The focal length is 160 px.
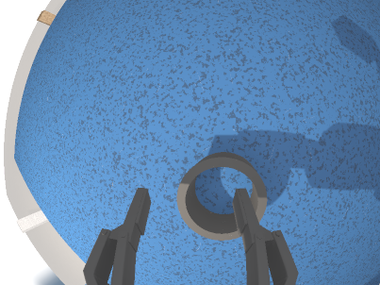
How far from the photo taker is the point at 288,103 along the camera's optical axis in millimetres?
176

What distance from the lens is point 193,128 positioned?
20.7cm

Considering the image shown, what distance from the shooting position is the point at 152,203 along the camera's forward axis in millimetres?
227

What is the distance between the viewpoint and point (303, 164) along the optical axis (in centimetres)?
17.4

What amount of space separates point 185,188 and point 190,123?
8.4 cm

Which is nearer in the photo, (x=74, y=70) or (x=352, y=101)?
(x=352, y=101)

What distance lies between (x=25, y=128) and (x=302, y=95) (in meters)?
0.71

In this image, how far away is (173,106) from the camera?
0.695 ft

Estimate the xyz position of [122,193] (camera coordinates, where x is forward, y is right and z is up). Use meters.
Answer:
(0.240, -0.111, -0.081)

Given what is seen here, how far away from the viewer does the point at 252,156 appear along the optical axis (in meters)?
0.19

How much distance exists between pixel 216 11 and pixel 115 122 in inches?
9.18

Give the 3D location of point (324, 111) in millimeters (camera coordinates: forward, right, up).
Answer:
(162, 179, 45)

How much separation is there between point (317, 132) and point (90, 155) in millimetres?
357

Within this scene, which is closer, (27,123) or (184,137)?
(184,137)

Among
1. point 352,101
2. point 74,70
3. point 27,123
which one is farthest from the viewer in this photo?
point 27,123

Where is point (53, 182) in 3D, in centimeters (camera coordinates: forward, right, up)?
(30.0, -34.8, -9.4)

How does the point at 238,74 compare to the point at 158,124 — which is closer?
the point at 238,74

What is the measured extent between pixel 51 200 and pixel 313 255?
2.004 feet

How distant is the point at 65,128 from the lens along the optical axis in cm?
27.2

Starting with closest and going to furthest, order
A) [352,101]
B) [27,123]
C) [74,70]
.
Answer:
[352,101]
[74,70]
[27,123]

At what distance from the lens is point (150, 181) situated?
226 millimetres

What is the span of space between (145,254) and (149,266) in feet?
0.11

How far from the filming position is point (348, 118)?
151 mm
